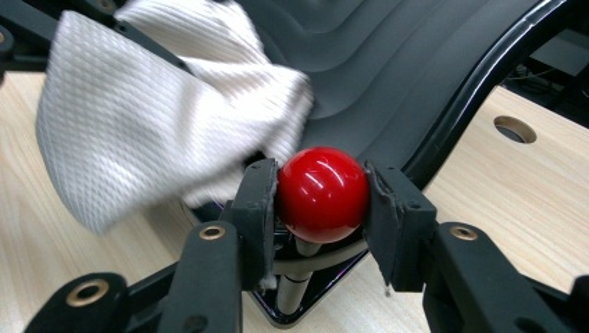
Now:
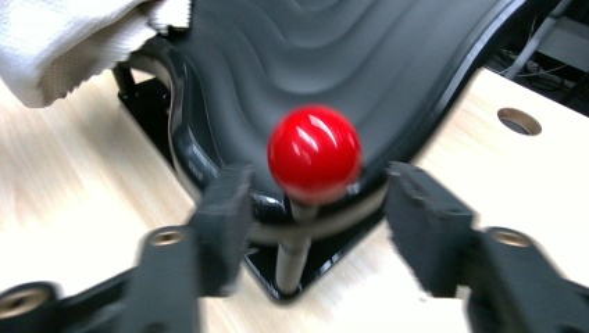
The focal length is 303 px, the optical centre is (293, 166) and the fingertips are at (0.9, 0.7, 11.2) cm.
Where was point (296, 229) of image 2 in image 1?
[300, 263]
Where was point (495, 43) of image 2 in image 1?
[509, 64]
